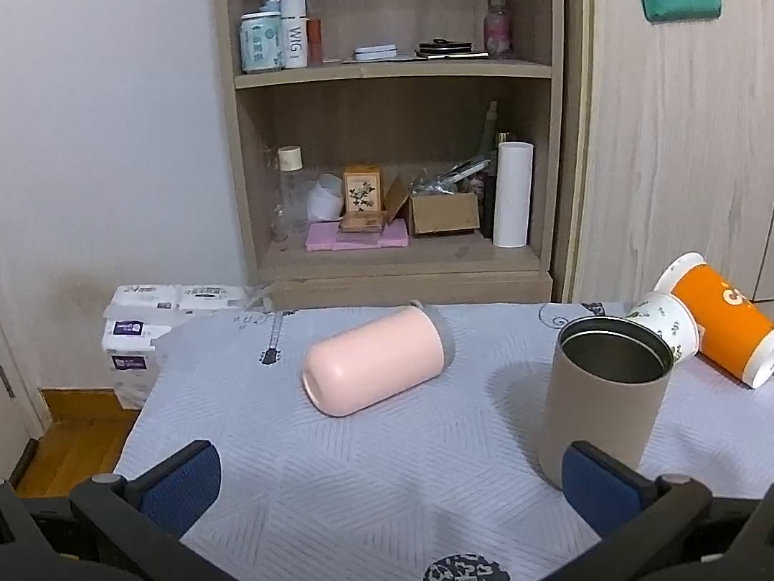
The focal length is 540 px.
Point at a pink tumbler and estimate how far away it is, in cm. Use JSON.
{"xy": [397, 352], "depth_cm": 42.0}
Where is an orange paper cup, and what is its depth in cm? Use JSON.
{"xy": [743, 342], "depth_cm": 41.8}
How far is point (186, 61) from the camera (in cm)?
98.7
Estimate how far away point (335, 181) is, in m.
1.01
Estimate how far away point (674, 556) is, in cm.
7.4
